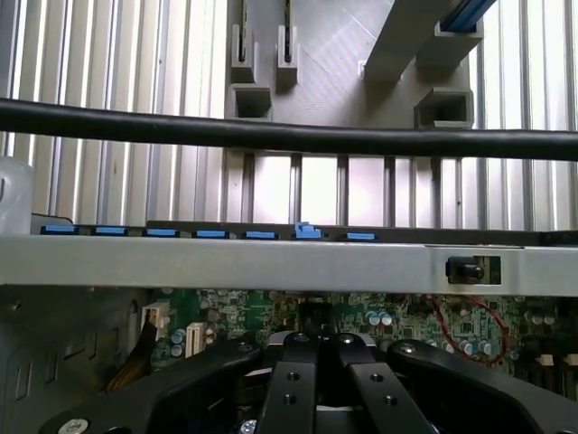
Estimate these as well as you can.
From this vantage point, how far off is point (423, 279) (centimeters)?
Approximately 12.1 centimeters.
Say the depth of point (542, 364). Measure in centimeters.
25.3 centimeters.
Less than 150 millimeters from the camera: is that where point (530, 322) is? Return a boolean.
False
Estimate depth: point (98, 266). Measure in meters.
The depth is 0.118 meters.
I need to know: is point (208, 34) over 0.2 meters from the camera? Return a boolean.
True
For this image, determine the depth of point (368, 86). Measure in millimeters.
Looks like 297 millimeters.
